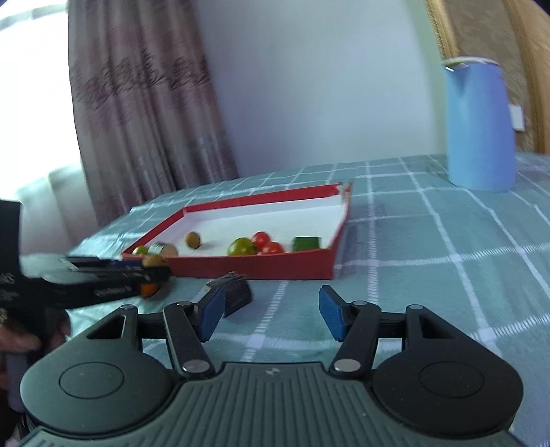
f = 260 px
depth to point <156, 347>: 7 in
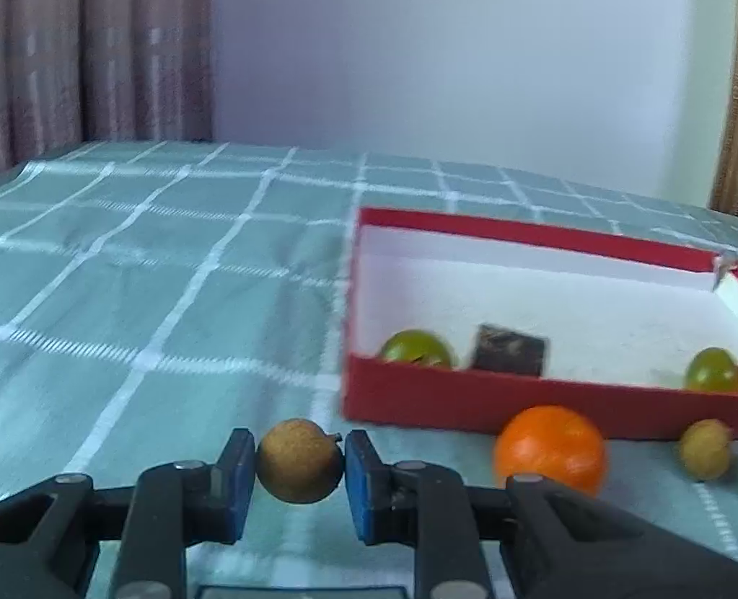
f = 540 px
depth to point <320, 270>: 14 in
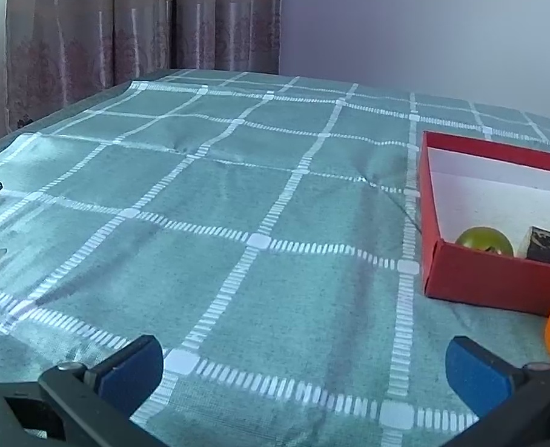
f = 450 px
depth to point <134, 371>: 5 in
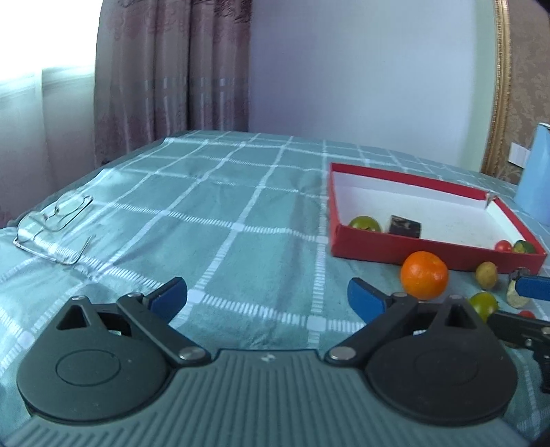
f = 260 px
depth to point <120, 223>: 10 in
